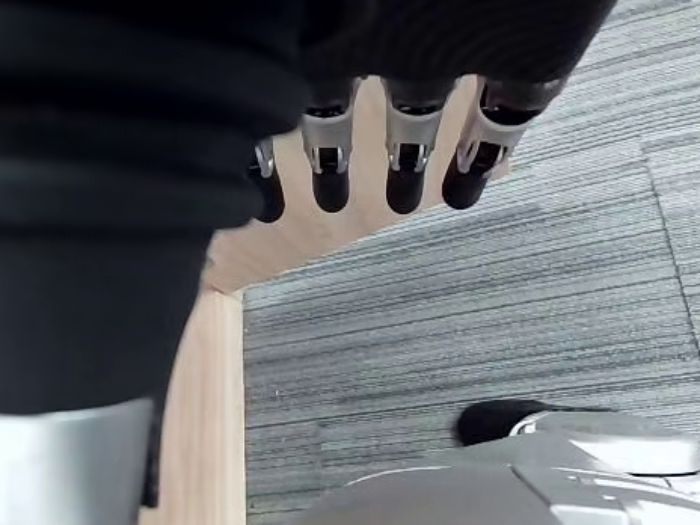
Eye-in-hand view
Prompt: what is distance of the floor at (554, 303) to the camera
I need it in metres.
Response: 0.594 m, roughly.

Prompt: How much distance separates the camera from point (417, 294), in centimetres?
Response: Estimated at 65.4 cm.

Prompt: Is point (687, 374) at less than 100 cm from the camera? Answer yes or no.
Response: Yes

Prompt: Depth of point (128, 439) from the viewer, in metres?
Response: It's roughly 0.065 m from the lens.

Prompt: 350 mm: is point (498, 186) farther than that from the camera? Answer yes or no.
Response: Yes

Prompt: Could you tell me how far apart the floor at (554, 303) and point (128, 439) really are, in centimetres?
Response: Straight line: 60.9 cm.

